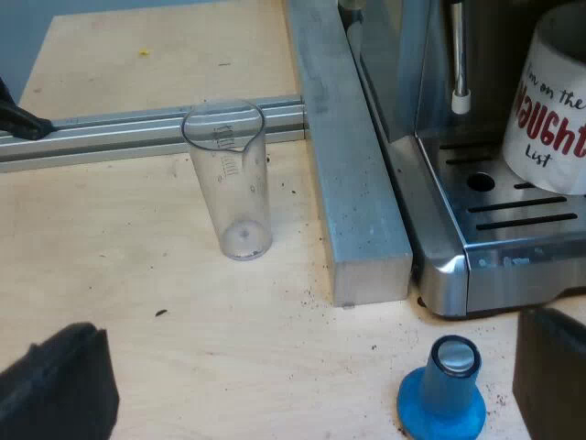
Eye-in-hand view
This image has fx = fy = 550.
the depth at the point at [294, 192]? I'd estimate 45.6 cm.
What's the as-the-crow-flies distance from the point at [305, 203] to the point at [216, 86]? Roughly 18.6 cm in a straight line.
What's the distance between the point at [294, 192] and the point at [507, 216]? approx 17.1 cm
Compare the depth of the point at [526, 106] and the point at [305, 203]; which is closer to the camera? The point at [526, 106] is in front.
